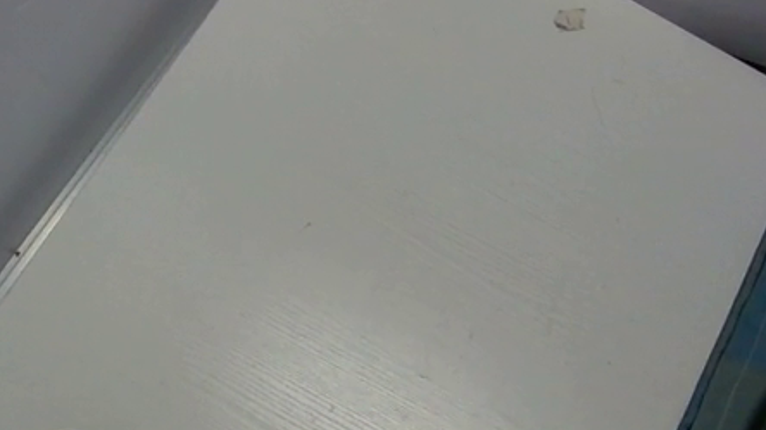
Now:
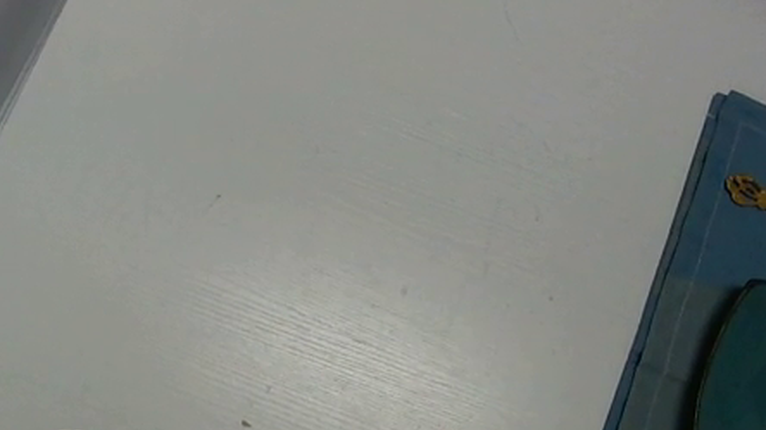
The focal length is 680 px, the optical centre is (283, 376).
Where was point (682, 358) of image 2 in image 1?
out of view
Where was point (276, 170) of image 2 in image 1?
[365, 207]
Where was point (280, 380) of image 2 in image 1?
[344, 402]
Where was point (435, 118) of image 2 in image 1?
[517, 181]
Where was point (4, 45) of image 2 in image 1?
[132, 62]
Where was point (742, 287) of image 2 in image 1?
out of view
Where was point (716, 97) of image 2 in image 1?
out of view
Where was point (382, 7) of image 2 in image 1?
[479, 76]
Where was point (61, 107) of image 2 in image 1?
[174, 124]
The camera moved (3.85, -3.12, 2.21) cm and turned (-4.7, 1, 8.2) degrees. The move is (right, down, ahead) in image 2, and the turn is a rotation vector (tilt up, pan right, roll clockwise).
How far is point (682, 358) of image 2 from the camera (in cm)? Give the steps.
Match in image 1: out of view, so can't triangulate
Depth by eye: about 50.8 cm
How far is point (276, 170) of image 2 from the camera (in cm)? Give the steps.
Match in image 1: (365, 207)
Lens distortion: small
Corrected for the turn = (365, 207) rotated by (4.7, -1, -8.2) degrees = (325, 137)
Disparity in x = 325 - 276 = 49 px
Pixels from centre = 325 - 283 = 42 px
Depth = (focal length * move right - pixels from centre * move ahead) / disparity = (680 * 3.85 - 42 * 2.21) / 49 = (2618 - 92.82) / 49 = 2525.18 / 49 = 51.5 cm
